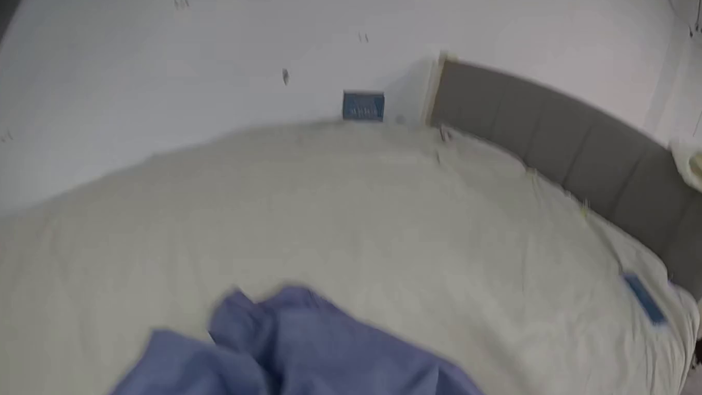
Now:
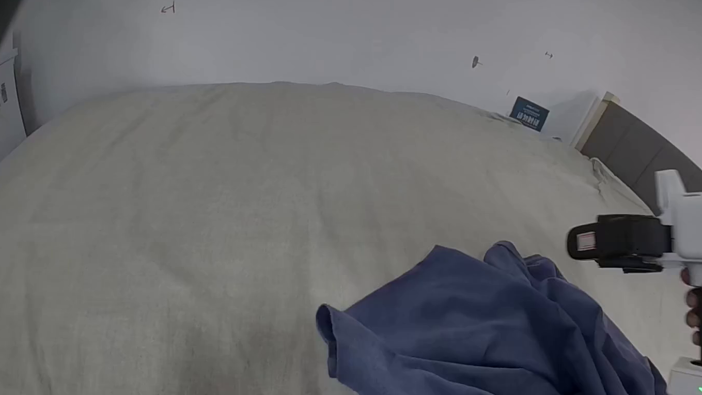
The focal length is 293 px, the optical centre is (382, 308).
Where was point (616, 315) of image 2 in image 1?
[424, 305]
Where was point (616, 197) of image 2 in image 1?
[463, 157]
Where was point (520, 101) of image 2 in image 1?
[347, 96]
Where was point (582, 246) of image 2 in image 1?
moved
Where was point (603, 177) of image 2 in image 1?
[449, 141]
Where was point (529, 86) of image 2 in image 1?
[353, 76]
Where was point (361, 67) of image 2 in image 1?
[177, 128]
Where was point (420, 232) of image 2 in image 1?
[155, 310]
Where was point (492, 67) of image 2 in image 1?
[306, 75]
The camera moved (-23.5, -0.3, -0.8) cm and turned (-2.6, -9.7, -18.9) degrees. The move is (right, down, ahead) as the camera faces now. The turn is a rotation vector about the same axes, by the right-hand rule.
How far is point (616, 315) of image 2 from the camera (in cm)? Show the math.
In image 1: (424, 305)
Lens distortion: too large to triangulate
Depth by eye ≈ 34.1 cm
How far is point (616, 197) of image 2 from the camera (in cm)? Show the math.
In image 1: (463, 157)
Lens distortion: too large to triangulate
Depth by eye ≈ 67.0 cm
